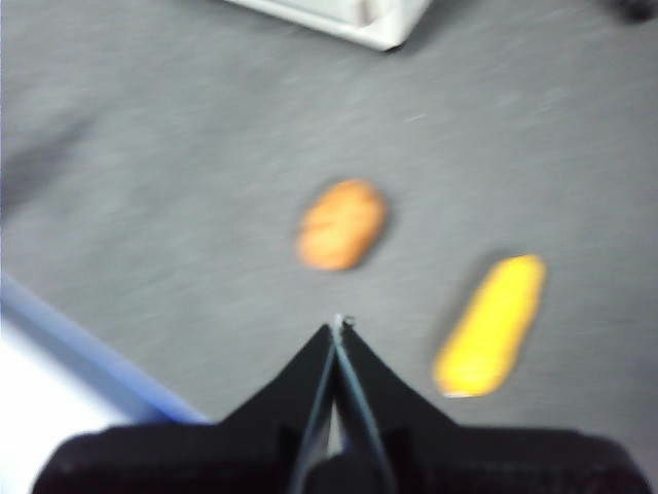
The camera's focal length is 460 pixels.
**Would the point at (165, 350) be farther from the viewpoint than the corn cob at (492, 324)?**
yes

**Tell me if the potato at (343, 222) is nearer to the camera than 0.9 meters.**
yes

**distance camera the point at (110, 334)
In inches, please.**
17.4 inches

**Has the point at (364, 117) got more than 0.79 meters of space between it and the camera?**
no

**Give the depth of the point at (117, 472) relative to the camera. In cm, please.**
5.2 centimeters

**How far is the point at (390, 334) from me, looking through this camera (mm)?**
418 millimeters

